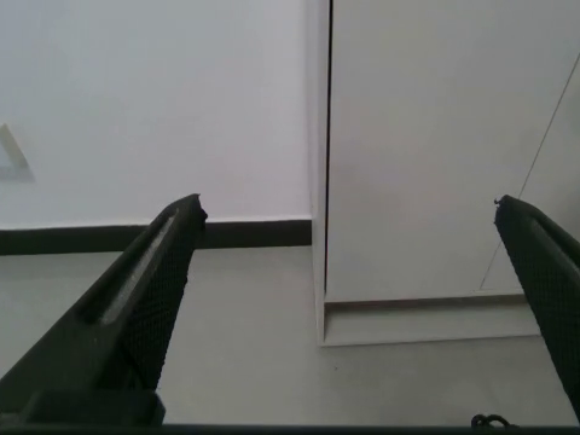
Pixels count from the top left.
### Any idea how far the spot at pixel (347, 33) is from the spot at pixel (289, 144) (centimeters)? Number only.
33.2

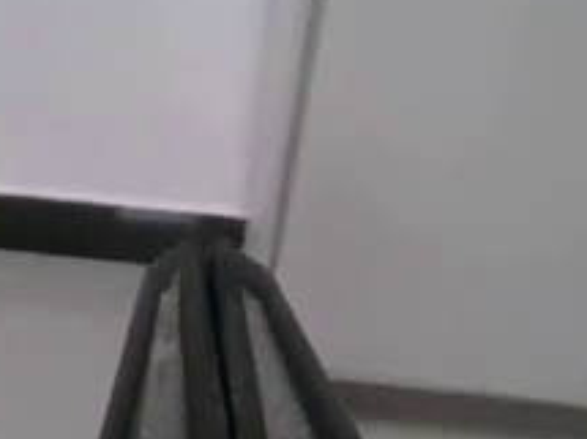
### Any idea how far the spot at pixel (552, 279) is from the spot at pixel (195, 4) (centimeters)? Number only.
34.0

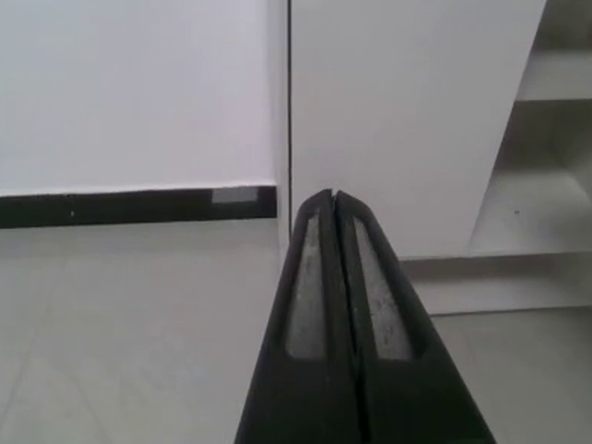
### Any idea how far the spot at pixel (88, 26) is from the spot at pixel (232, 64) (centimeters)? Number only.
19.3

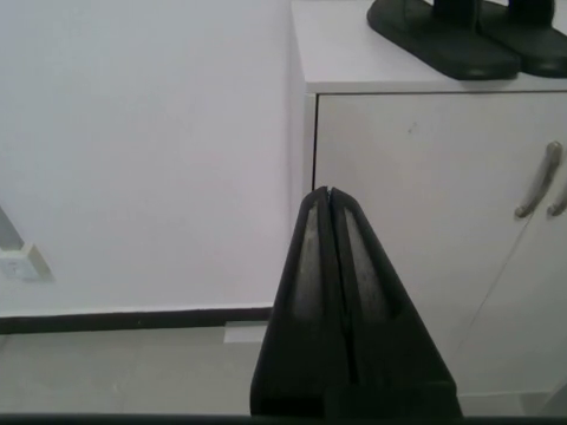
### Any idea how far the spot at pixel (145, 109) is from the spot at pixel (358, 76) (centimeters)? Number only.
38.1

